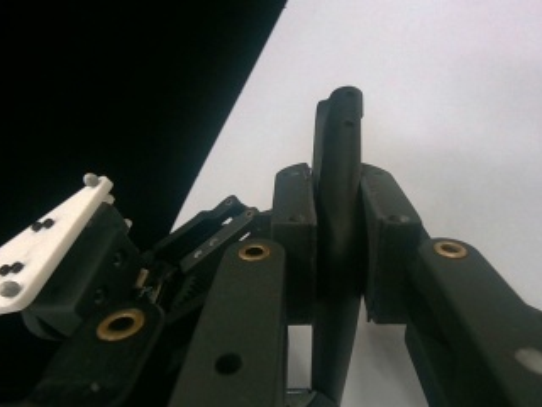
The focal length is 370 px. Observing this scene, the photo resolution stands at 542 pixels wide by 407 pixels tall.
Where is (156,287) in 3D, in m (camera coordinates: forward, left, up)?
(0.185, 0.055, -0.041)

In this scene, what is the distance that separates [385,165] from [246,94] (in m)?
0.28

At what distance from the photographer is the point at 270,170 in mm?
390

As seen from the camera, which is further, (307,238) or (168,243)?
(168,243)

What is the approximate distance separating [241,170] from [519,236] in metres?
0.31

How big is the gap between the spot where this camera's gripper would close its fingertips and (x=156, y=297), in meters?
0.11

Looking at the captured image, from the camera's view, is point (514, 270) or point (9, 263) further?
point (514, 270)

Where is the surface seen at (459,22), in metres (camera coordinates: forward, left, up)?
(0.257, -0.138, 0.133)

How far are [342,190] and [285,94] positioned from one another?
339 mm

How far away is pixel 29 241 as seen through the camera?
0.546ft

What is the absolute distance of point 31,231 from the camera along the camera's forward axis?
17.3 cm

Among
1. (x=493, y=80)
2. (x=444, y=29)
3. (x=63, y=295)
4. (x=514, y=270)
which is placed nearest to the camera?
(x=63, y=295)

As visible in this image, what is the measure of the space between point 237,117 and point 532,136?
0.36 m

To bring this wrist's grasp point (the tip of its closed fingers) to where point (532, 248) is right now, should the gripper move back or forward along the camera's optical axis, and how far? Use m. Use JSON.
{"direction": "forward", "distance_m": 0.067}

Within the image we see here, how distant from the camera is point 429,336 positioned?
67 millimetres

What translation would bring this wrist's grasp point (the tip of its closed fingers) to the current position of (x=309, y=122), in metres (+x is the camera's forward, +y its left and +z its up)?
(0.252, -0.019, 0.086)

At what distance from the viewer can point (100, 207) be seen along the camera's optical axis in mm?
182

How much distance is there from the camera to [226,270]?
71mm

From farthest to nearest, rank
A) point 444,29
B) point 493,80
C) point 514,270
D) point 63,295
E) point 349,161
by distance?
point 444,29
point 493,80
point 514,270
point 63,295
point 349,161

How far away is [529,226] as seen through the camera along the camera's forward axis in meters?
0.18

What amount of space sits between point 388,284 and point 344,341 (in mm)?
28

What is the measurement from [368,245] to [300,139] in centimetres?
28.7

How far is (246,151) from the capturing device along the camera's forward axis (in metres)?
0.44

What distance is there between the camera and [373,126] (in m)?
0.29

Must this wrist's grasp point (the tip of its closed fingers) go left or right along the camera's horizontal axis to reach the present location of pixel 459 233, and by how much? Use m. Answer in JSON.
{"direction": "right", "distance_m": 0.094}

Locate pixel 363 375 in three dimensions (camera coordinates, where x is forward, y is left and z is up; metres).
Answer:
(0.232, -0.060, -0.111)

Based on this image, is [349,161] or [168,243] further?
[168,243]
